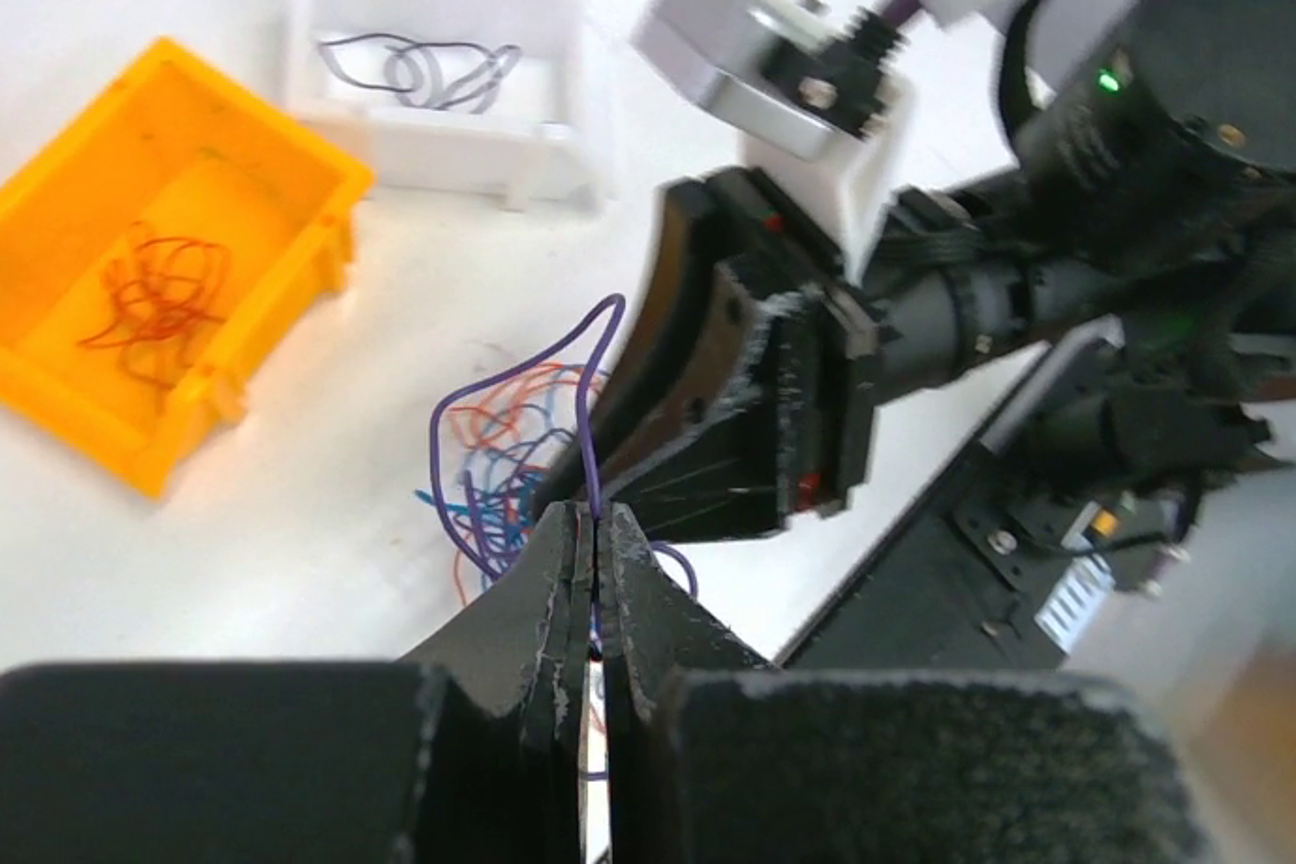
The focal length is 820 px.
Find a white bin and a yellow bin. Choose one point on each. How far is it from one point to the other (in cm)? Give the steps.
White bin: at (421, 151), depth ~ 43.1 cm
Yellow bin: at (44, 385), depth ~ 35.5 cm
Gap in the image plane ~ 19.6 cm
Depth gap = 43.1 - 35.5 = 7.6 cm
Total distance = sqrt(gap in the image plane**2 + depth gap**2) = sqrt(19.6**2 + 7.6**2) = 21.0 cm
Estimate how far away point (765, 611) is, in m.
0.461
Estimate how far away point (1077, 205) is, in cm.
20.6
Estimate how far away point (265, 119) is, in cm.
38.0
